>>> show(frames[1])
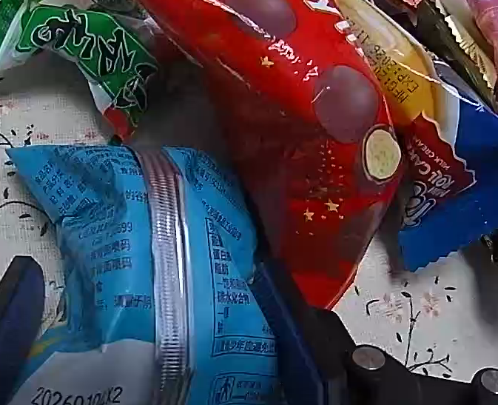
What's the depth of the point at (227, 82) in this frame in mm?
100 millimetres
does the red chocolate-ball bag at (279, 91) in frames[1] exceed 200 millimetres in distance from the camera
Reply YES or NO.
NO
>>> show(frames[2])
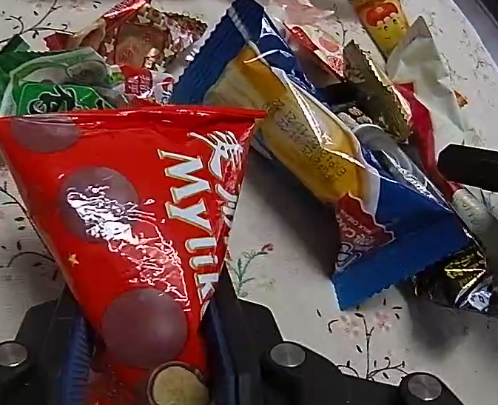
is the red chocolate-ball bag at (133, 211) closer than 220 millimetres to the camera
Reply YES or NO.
YES
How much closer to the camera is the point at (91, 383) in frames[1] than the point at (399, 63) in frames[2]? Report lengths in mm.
199 millimetres
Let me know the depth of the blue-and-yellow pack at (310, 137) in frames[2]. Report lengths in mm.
173 millimetres
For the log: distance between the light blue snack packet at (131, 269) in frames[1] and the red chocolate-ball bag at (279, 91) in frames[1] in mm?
47 millimetres
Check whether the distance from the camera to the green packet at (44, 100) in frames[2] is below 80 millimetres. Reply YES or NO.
NO
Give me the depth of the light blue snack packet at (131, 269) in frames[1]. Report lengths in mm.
87 millimetres
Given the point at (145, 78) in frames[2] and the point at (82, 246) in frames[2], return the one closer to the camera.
the point at (82, 246) in frames[2]
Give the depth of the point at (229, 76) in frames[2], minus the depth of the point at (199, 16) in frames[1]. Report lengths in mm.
86 millimetres
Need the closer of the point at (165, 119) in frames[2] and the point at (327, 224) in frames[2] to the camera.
the point at (165, 119) in frames[2]
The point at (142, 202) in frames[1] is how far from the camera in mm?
97 millimetres
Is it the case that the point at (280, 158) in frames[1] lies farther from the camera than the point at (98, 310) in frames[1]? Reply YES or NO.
YES
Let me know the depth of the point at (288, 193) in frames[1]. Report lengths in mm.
106 millimetres
